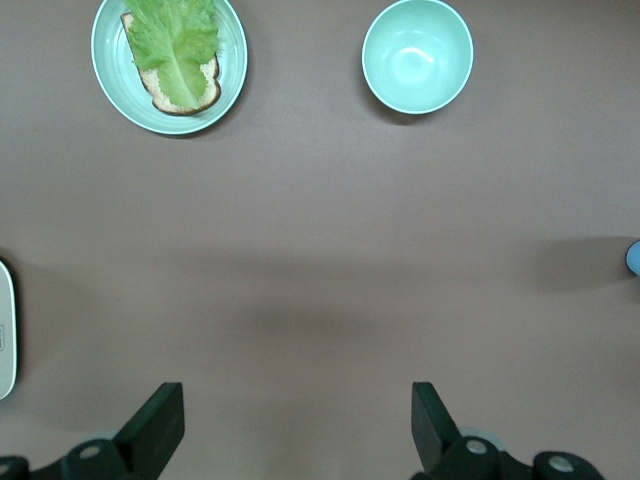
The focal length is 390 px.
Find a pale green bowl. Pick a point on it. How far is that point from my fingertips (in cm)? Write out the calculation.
Where the fingertips would meet: pixel (298, 390), depth ≈ 16.4 cm
Pale green bowl: pixel (418, 44), depth ≈ 49.8 cm
Ahead = object depth − fingertip depth = 49.8 − 16.4 = 33.4 cm
Right of the fingertips ≈ 13.3 cm
Down from the fingertips ≈ -32.1 cm
Total distance = √(ahead² + right² + down²) = √(33.4² + 13.3² + (-32.1)²) = 48.2 cm
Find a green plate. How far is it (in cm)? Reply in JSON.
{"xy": [116, 72], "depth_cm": 50.7}
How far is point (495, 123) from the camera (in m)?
0.528
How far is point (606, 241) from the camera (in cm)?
55.6
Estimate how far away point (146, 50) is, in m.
0.495
